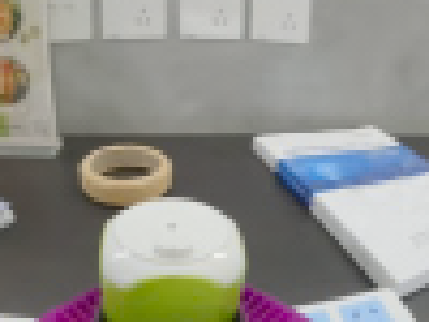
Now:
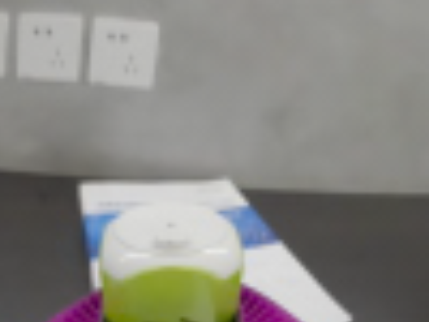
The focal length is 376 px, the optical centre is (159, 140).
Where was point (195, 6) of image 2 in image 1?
out of view
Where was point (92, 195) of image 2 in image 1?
[273, 145]
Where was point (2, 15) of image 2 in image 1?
out of view
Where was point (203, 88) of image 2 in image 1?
[348, 41]
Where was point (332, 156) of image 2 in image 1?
out of view
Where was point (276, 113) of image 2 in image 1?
[404, 63]
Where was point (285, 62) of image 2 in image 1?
[407, 17]
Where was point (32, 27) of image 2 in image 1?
out of view
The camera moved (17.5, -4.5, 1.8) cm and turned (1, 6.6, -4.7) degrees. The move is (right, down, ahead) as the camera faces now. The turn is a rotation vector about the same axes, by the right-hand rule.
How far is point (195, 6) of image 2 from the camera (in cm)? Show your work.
Match in image 1: out of view, so can't triangulate
Depth ≈ 47.7 cm
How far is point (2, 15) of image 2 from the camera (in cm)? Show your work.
Match in image 1: out of view, so can't triangulate
Depth ≈ 45.3 cm
